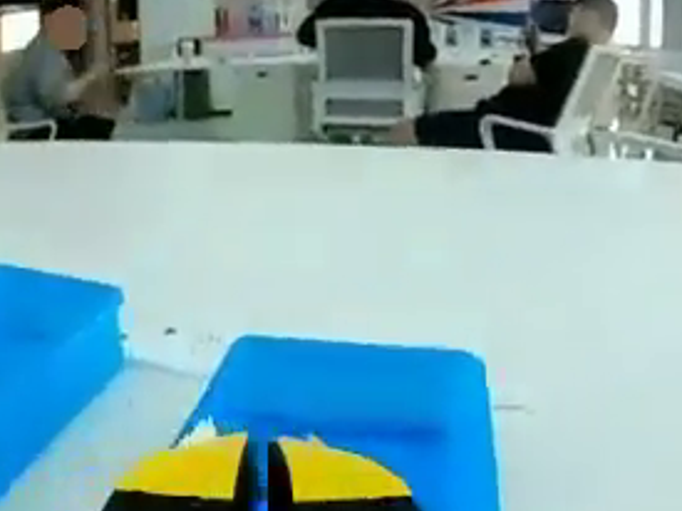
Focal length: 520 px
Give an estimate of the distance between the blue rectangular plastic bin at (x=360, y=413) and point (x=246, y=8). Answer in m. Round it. ~3.74 m
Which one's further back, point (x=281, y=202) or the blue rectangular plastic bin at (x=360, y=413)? Point (x=281, y=202)
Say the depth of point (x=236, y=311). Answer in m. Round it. ~0.39 m
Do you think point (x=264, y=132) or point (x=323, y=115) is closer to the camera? Point (x=323, y=115)
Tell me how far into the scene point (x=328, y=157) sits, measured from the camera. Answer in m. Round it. ~0.83 m
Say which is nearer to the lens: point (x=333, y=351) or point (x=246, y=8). Point (x=333, y=351)
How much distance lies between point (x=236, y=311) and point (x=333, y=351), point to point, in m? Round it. ~0.15 m
